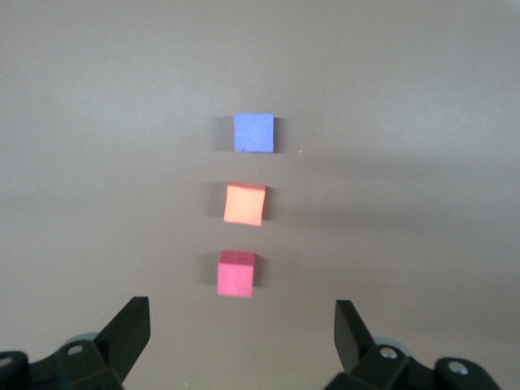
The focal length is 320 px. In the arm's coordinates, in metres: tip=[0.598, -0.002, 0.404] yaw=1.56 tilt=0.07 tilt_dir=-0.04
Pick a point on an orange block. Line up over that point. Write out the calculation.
Orange block: pixel (246, 197)
Where the gripper would land: (256, 201)
Error right in the picture: about -0.016 m
Error up in the picture: about 0.008 m
Picture right, in the arm's axes = (cos(yaw), sin(yaw)) = (cos(1.56), sin(1.56)) = (0.011, 1.000)
Picture up, in the arm's axes = (-sin(yaw), cos(yaw)) = (-1.000, 0.011)
Move = error right * picture right + error up * picture up = -0.016 * (0.011, 1.000) + 0.008 * (-1.000, 0.011) = (-0.008, -0.016) m
Target = tip + move = (0.598, -0.002) + (-0.008, -0.016) = (0.590, -0.018) m
Distance to move = sqrt((-0.008)^2 + (-0.016)^2) = 0.018 m
Lined up before the move (within 0.02 m)? 0.018 < 0.02, so yes
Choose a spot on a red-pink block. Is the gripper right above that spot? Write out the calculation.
Red-pink block: pixel (236, 264)
Where the gripper would land: (256, 201)
Error right in the picture: about -0.039 m
Error up in the picture: about -0.110 m
Picture right, in the arm's axes = (cos(yaw), sin(yaw)) = (cos(1.56), sin(1.56)) = (0.011, 1.000)
Picture up, in the arm's axes = (-sin(yaw), cos(yaw)) = (-1.000, 0.011)
Move = error right * picture right + error up * picture up = -0.039 * (0.011, 1.000) + (-0.110) * (-1.000, 0.011) = (0.110, -0.040) m
Target = tip + move = (0.598, -0.002) + (0.110, -0.040) = (0.708, -0.042) m
Distance to move = sqrt(0.110^2 + (-0.040)^2) = 0.117 m
Lined up (within 0.02 m)? 0.117 >= 0.02, so no
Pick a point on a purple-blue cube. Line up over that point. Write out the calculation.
Purple-blue cube: pixel (253, 127)
Where the gripper would land: (256, 201)
Error right in the picture: about -0.002 m
Error up in the picture: about 0.117 m
Picture right, in the arm's axes = (cos(yaw), sin(yaw)) = (cos(1.56), sin(1.56)) = (0.011, 1.000)
Picture up, in the arm's axes = (-sin(yaw), cos(yaw)) = (-1.000, 0.011)
Move = error right * picture right + error up * picture up = -0.002 * (0.011, 1.000) + 0.117 * (-1.000, 0.011) = (-0.117, -0.001) m
Target = tip + move = (0.598, -0.002) + (-0.117, -0.001) = (0.481, -0.003) m
Distance to move = sqrt((-0.117)^2 + (-0.001)^2) = 0.117 m
Lined up before the move (within 0.02 m)? 0.117 >= 0.02, so no
